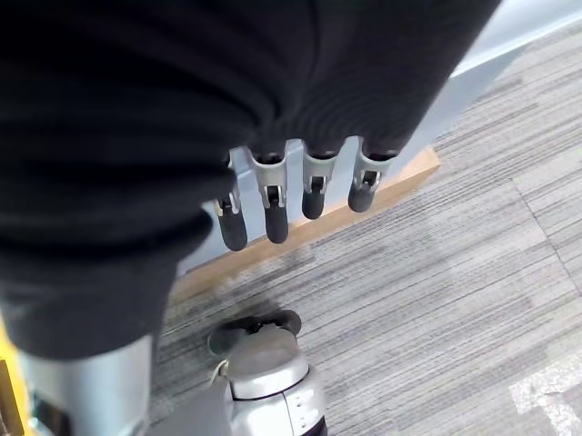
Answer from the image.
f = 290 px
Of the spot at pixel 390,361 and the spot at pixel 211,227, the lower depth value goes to the spot at pixel 211,227.
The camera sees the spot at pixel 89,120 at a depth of 5.1 centimetres.
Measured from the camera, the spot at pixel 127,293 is 6.7 centimetres away.
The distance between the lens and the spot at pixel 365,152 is 12.0 centimetres.
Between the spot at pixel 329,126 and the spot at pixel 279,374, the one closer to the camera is the spot at pixel 329,126.
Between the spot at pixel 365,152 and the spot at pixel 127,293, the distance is 10.0 centimetres.
